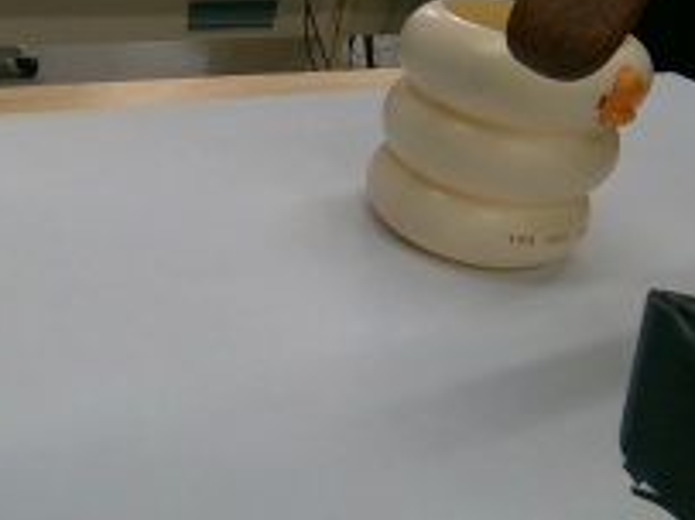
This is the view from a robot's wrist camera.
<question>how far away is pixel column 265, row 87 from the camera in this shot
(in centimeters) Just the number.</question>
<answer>55.1</answer>
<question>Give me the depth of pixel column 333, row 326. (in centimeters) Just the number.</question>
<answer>28.4</answer>
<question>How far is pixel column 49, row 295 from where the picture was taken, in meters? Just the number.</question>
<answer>0.260</answer>
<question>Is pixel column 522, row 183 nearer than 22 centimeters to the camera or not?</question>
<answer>No.</answer>
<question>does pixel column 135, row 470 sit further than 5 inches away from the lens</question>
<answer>Yes.</answer>
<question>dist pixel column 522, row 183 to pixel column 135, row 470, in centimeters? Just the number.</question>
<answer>19.5</answer>
